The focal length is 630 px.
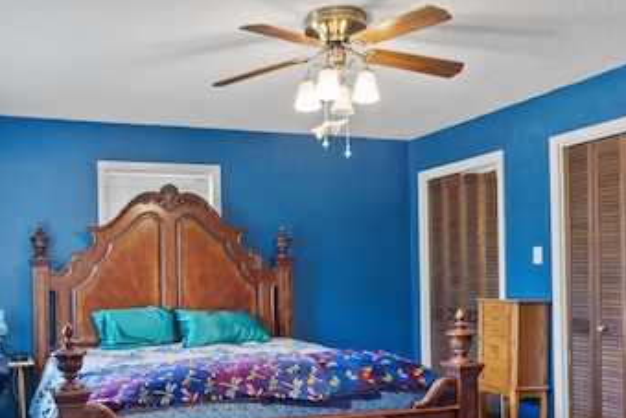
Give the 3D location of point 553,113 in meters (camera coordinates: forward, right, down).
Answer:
(4.70, 1.61, -0.63)

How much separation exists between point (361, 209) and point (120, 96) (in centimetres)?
249

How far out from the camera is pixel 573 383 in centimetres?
445

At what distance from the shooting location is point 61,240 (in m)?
4.68

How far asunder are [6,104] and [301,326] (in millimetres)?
2960

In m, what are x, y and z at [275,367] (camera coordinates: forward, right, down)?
(2.99, -0.19, 0.77)

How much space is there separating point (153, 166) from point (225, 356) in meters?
2.00

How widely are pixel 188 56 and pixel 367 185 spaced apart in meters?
2.68

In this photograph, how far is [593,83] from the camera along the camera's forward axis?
4.43 meters

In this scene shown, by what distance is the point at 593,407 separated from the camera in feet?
14.0

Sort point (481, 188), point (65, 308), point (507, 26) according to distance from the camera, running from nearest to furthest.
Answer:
point (507, 26), point (65, 308), point (481, 188)

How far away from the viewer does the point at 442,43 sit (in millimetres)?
3680

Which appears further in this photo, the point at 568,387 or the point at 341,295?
the point at 341,295

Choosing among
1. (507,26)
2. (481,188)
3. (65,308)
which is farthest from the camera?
(481,188)

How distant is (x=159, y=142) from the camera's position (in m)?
5.08

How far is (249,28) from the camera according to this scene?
2.60 m

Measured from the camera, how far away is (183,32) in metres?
3.24

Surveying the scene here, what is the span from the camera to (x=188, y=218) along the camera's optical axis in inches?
192

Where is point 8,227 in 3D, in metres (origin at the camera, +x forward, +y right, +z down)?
(4.51, -2.32, 0.13)

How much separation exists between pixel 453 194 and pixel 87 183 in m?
3.06

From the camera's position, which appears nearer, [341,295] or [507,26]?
[507,26]

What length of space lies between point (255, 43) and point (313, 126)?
6.34 ft

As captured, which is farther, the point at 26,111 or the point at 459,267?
the point at 459,267
